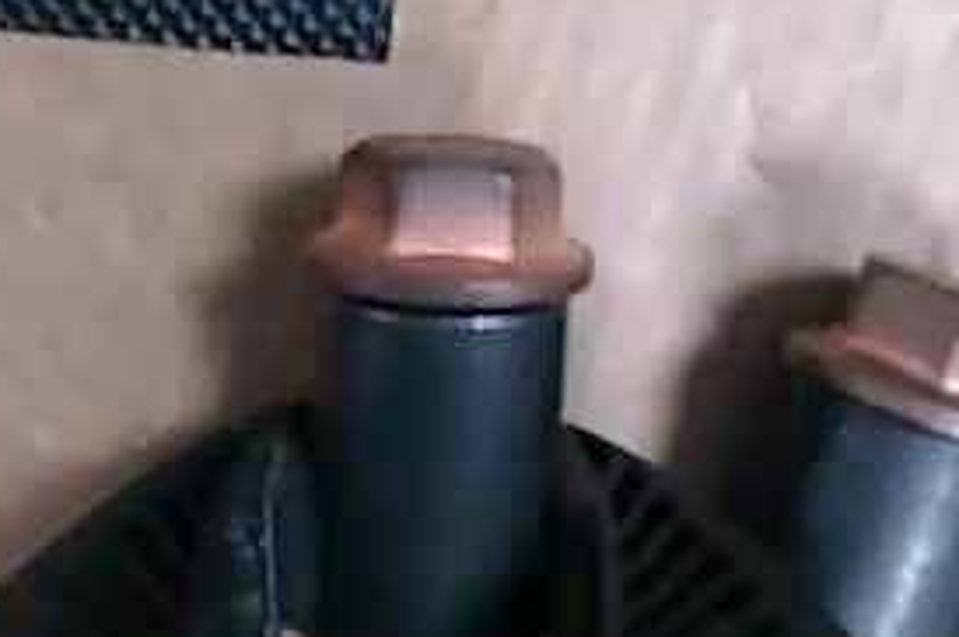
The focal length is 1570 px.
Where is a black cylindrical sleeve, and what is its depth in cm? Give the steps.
Position in the image: (428, 572)
Endpoints: (321, 533), (549, 544)
Apparent size = √((549 − 321)² + (544 − 533)²) = 228 px
Physical size ≈ 1.7 cm
Depth = focal length × physical size ÷ apparent size = 1570 × 1.7 ÷ 228 = 11.7 cm
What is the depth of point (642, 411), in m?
0.133
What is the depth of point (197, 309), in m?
0.132
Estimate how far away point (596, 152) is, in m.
0.130
